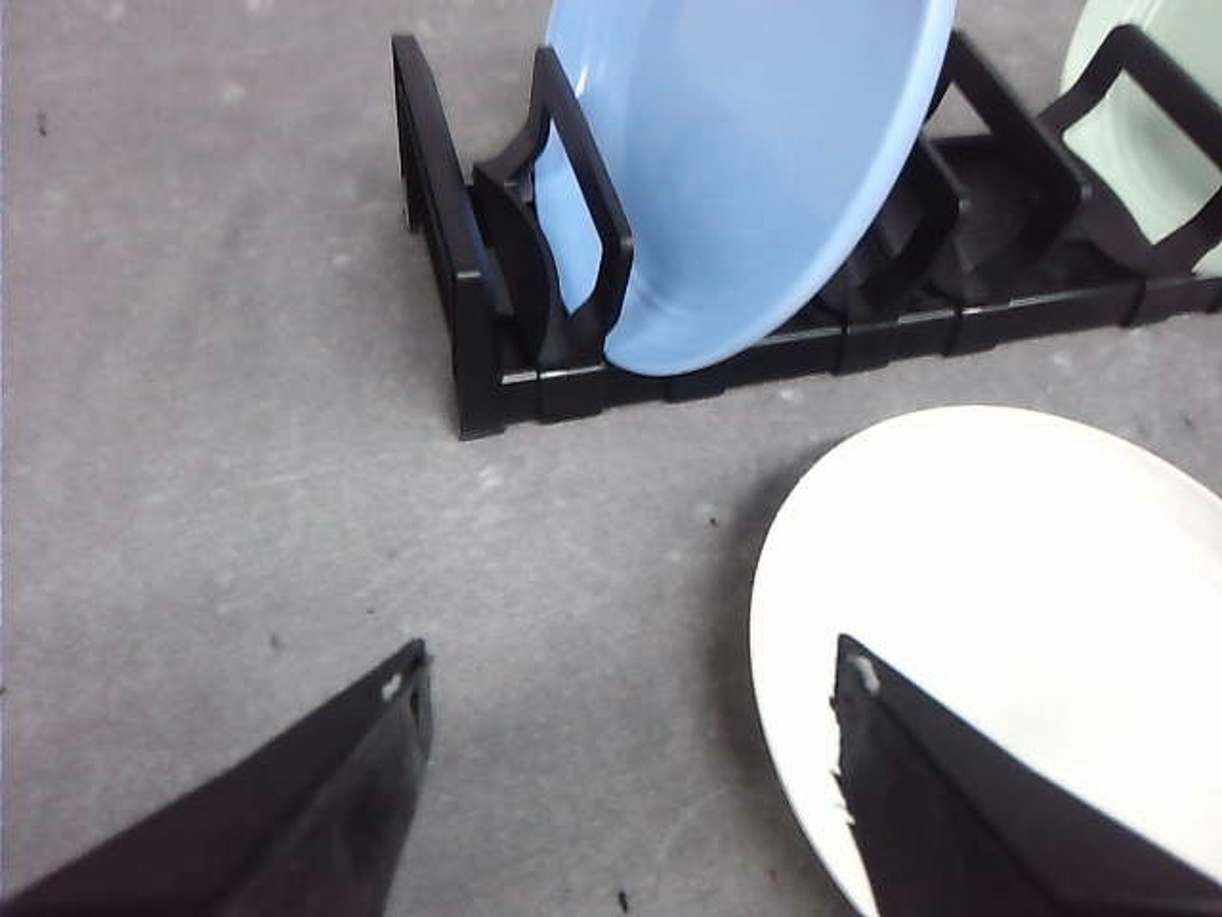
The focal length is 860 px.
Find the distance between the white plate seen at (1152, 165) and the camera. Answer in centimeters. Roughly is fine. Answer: 41 cm or so.
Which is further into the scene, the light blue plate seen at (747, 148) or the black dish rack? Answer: The black dish rack sits farther back.
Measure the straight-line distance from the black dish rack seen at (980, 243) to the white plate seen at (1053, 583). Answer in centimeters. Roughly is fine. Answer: Approximately 16 cm.
